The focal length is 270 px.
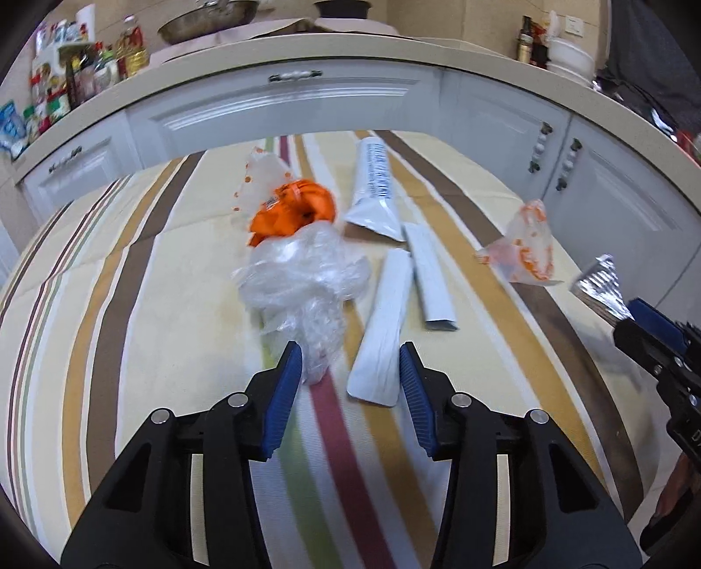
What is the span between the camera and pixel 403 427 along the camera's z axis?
0.345 ft

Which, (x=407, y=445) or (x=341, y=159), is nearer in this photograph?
(x=407, y=445)

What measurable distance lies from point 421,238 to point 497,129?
0.552m

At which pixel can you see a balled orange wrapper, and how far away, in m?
[294, 210], 0.155 m

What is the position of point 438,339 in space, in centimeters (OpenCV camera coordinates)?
(4.6, 3.0, 13.5)

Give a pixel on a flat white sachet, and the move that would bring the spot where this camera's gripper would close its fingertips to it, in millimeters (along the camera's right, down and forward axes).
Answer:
(383, 333), offset (15, -11, -4)

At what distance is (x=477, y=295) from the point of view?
0.510ft

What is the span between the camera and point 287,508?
0.079 m

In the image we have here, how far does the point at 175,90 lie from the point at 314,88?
321mm

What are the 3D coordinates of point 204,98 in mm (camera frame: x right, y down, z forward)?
(-317, -397, 416)

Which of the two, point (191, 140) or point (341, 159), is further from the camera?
point (191, 140)

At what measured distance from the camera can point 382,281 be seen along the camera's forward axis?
0.492 ft

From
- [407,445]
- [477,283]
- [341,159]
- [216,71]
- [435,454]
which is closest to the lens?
[435,454]

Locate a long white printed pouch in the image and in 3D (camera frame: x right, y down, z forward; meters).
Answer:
[373,187], at (0.016, -0.072, 0.196)

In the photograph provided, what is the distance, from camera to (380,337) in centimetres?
12.6

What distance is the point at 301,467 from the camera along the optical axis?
0.304ft

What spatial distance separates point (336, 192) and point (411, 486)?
0.221 meters

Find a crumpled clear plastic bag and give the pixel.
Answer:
(302, 281)

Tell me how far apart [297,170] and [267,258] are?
0.173 m

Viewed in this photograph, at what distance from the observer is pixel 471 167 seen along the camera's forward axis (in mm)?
291

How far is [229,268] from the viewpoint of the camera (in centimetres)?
16.7
